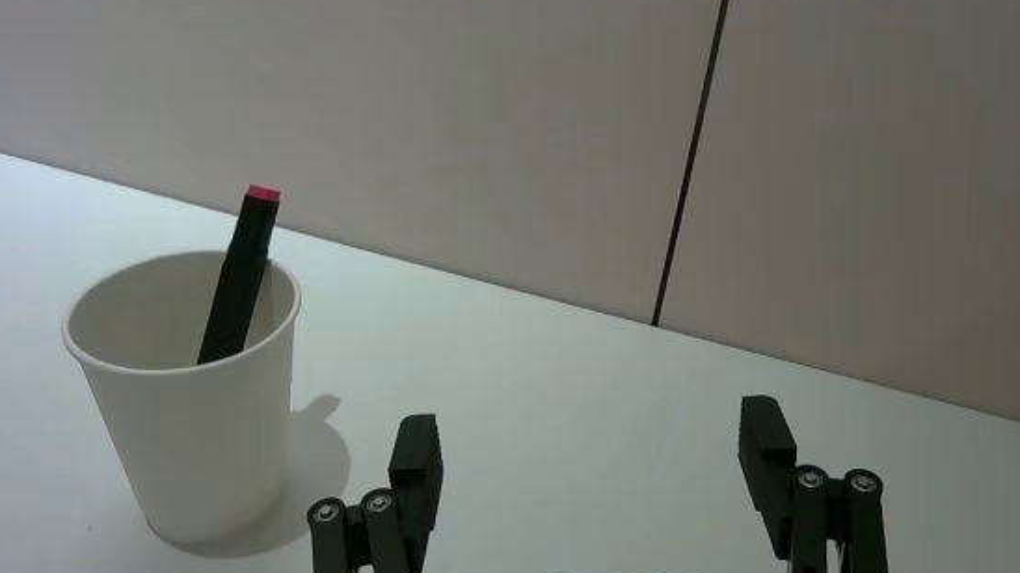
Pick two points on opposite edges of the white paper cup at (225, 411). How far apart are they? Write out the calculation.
Real span ≈ 12.7 cm
Opposite edges: (156, 259), (269, 505)
Span in the image = √((269 − 156)² + (505 − 259)²) = 271 px
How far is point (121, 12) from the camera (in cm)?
52.8
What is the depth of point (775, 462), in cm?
15.8
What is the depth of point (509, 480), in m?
0.40
